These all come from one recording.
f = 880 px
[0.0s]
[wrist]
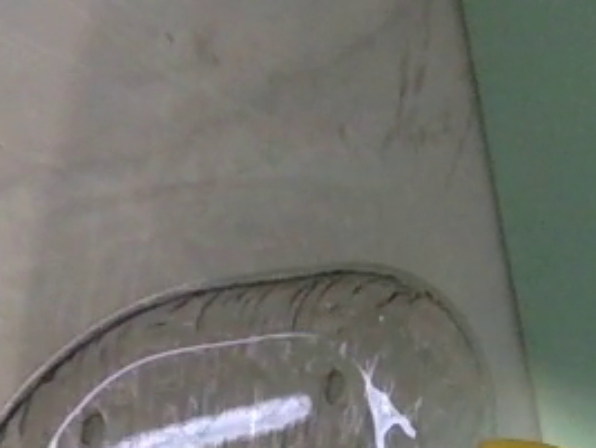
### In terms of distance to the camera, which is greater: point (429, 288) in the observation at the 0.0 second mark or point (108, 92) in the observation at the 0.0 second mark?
point (429, 288) in the observation at the 0.0 second mark

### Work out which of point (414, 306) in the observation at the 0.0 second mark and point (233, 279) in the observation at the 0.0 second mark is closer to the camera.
point (233, 279) in the observation at the 0.0 second mark

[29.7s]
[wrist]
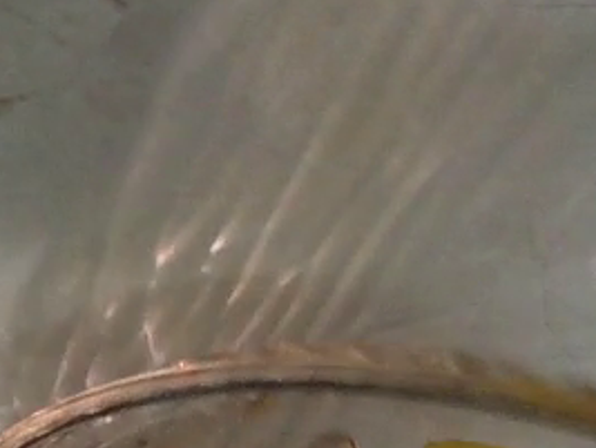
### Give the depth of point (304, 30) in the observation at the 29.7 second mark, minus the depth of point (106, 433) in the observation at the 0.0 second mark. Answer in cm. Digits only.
-13.4

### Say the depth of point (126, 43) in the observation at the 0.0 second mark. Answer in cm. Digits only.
17.7

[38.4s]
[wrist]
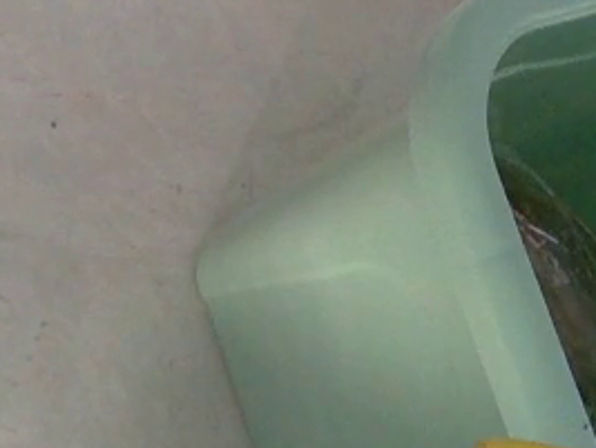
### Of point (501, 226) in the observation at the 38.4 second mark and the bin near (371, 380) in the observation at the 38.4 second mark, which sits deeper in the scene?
bin near (371, 380) in the observation at the 38.4 second mark

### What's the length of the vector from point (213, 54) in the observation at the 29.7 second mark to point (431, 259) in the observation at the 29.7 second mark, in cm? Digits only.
3.2

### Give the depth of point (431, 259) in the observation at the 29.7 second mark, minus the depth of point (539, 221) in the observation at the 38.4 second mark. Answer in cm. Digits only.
-33.3

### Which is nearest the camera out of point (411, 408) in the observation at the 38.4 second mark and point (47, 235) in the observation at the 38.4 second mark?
point (411, 408) in the observation at the 38.4 second mark

